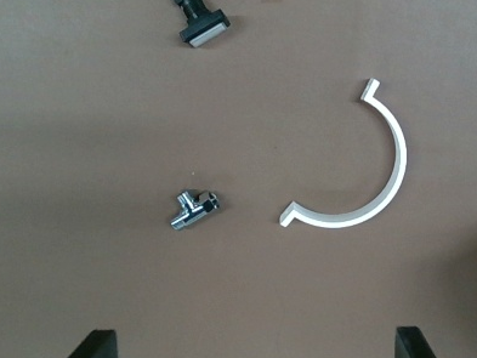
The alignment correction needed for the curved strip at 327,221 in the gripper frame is 5.4 centimetres right and 4.1 centimetres down.
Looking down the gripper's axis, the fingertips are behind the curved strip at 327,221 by 37.8 centimetres.
